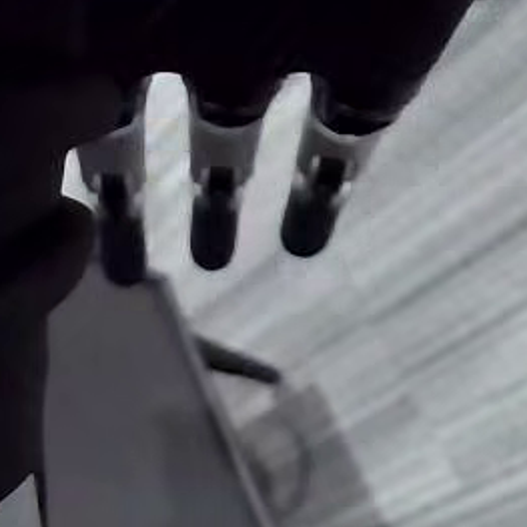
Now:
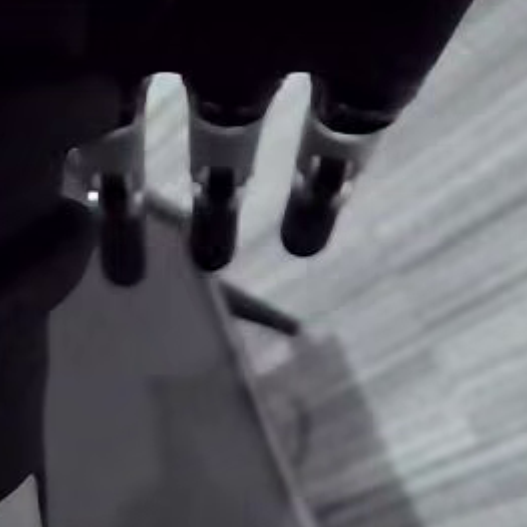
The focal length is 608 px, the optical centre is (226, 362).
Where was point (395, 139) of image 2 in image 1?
[366, 189]
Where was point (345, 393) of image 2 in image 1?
[329, 441]
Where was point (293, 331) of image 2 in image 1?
[274, 380]
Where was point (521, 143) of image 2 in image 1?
[485, 193]
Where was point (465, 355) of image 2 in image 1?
[444, 401]
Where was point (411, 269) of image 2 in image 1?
[386, 317]
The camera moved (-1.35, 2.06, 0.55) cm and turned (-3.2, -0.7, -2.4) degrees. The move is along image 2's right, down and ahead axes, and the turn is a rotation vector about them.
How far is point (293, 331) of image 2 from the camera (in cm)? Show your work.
Same point in image 1: (274, 380)
Lens distortion: small
Corrected for the turn = (274, 380) rotated by (3.2, 0.7, 2.4) degrees = (281, 348)
Parallax in y = 348 - 331 = 17 px
Pixels from centre = 348 - 362 = -14 px
Depth = (focal length × move down - pixels from centre × move ahead) / parallax = (608 × 2.06 - (-14) × 0.55) / 17 = (1252.48 - (-7.7)) / 17 = 1260.18 / 17 = 74.1 cm
